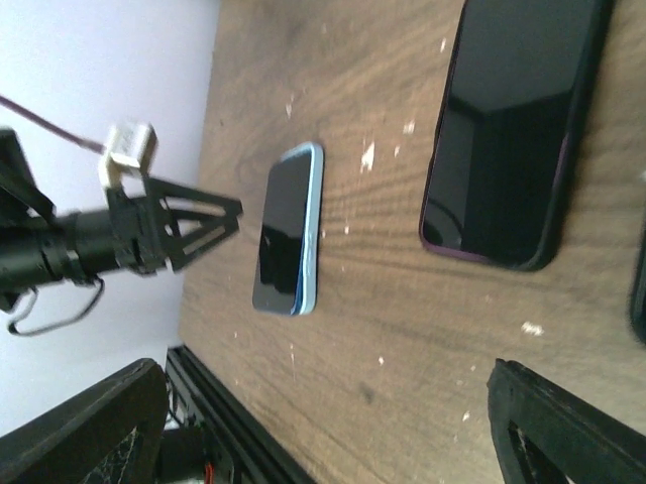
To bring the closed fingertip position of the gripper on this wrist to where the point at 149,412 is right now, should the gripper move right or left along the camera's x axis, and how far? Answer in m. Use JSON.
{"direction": "left", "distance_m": 0.039}

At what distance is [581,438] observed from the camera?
62 mm

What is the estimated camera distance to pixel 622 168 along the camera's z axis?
0.157 m

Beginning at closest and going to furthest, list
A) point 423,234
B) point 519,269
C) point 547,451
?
point 547,451, point 519,269, point 423,234

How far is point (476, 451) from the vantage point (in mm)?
196

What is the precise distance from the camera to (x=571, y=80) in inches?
6.53

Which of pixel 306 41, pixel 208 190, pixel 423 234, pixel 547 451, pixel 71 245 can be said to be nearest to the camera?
pixel 547 451

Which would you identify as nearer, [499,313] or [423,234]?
[499,313]

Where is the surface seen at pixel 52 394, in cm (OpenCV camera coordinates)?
(-46.4, 26.5, 67.5)

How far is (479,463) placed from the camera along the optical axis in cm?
19.4

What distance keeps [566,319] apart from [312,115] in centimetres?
28.5

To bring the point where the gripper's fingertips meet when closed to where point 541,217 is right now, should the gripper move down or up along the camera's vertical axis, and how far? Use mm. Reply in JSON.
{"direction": "up", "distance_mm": 45}

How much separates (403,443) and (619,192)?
0.583 feet

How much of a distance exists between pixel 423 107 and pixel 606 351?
17.1cm

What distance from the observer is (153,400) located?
8.9 cm

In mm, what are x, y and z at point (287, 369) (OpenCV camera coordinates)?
(-31, 118, 364)

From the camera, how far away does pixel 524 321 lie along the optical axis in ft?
0.602

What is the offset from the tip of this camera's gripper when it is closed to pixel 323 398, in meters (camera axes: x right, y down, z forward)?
(0.000, 0.090, 0.216)

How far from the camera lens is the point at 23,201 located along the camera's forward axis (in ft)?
0.962

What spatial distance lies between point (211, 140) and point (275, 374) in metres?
0.433

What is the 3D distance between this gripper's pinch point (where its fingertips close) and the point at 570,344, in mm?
126

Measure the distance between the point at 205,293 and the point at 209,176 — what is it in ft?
0.638

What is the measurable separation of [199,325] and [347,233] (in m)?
0.390

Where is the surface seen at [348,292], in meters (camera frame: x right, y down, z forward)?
(0.021, 0.039, 0.299)

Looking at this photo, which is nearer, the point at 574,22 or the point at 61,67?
the point at 574,22

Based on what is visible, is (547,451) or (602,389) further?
(602,389)

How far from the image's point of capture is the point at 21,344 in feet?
2.121
